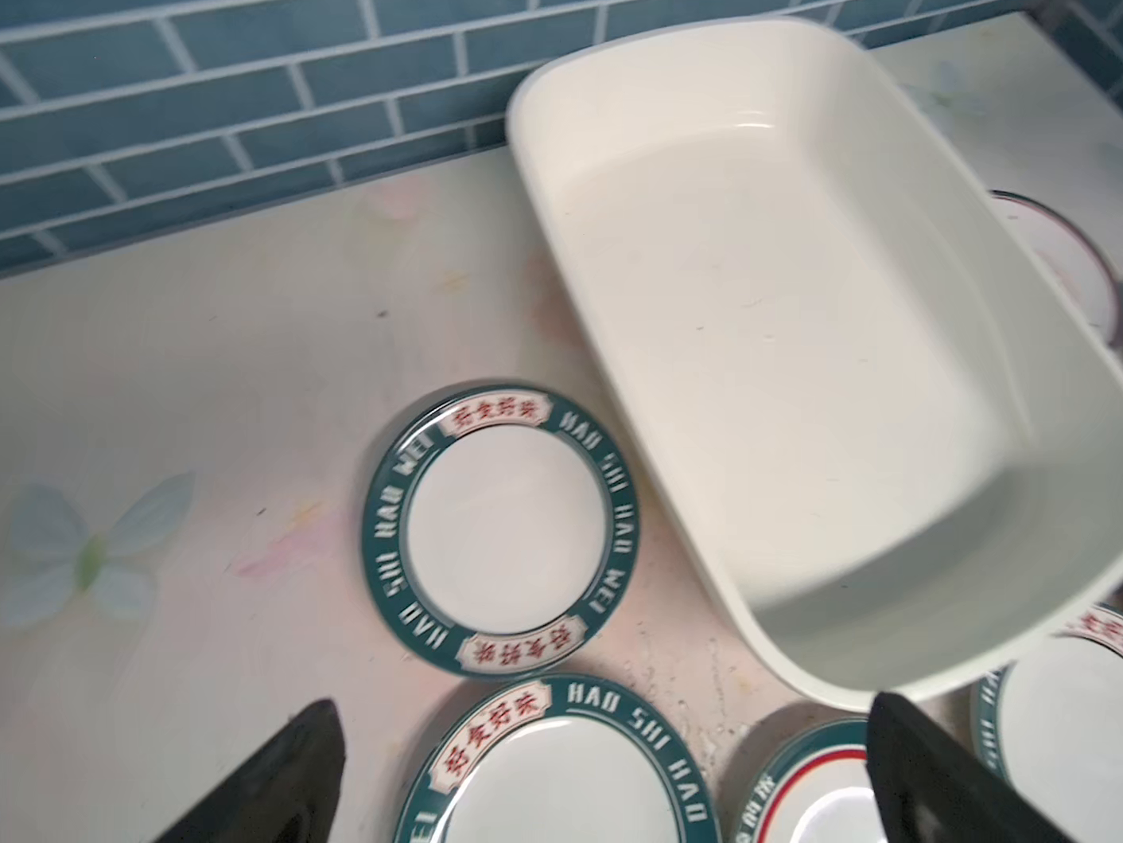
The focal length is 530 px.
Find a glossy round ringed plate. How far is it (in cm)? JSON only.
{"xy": [503, 506], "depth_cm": 37.0}
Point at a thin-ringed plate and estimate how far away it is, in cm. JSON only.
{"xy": [810, 801], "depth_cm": 32.6}
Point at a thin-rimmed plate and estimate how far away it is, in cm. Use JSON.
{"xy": [1102, 731], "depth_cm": 36.7}
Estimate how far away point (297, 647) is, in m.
0.330
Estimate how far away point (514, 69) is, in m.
0.456
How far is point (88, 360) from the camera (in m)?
0.383
